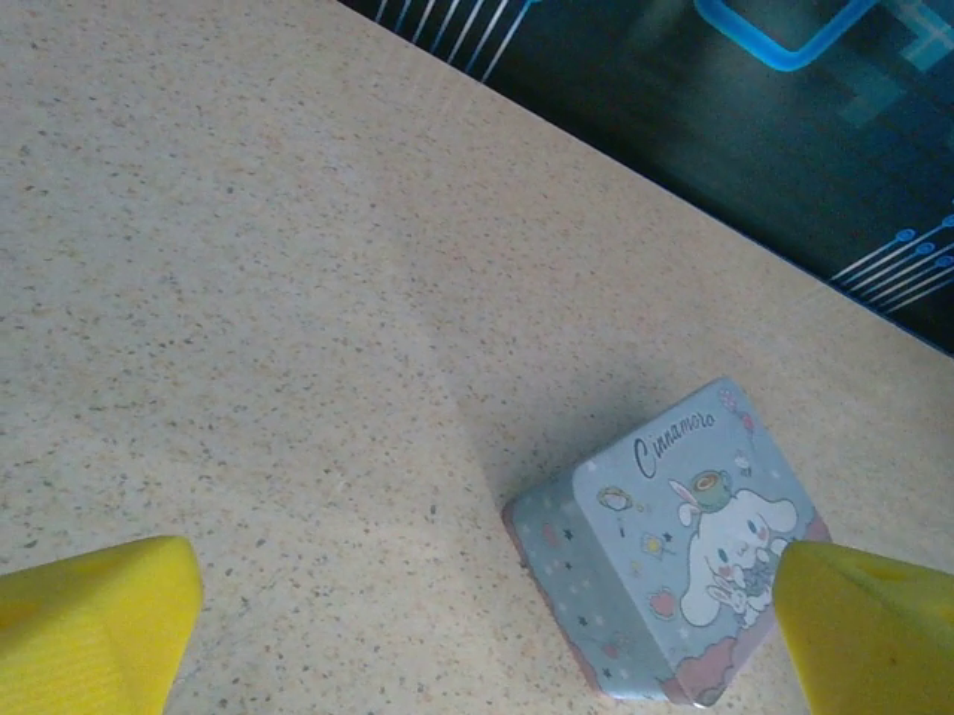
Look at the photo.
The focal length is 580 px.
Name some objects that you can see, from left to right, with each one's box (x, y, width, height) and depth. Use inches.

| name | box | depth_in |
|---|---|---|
| dark blue printed mat | [344, 0, 610, 353] | 22.3 |
| light blue tin box | [504, 378, 326, 328] | 11.7 |

